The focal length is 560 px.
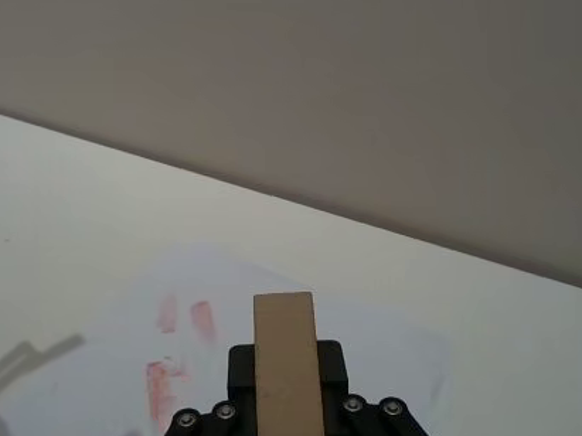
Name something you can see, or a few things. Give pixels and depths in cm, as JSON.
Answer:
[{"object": "stamp", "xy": [285, 375], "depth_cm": 15.2}, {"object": "paper", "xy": [385, 333], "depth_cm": 34.7}]

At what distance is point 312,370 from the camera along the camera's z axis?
0.502ft

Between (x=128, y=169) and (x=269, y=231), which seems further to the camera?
(x=128, y=169)

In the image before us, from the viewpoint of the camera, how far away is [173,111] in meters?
0.459

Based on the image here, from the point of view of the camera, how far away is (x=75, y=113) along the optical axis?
1.701 ft

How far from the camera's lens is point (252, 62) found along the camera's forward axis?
39.4 cm

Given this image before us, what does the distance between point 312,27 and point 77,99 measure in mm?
260

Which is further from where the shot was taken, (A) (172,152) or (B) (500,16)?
(A) (172,152)

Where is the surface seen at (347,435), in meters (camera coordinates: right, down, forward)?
(0.014, 0.056, 0.143)

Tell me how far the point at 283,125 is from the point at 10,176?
253 mm

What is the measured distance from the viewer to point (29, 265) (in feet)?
1.299

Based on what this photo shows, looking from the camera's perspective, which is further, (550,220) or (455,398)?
(550,220)

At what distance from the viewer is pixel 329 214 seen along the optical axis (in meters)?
0.436

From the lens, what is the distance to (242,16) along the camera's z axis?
374mm

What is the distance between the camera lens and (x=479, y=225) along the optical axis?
0.388 m

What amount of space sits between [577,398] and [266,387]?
0.235 m

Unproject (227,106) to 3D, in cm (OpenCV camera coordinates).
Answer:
(-4.9, -8.6, 42.8)

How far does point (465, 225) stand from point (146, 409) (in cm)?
24.2
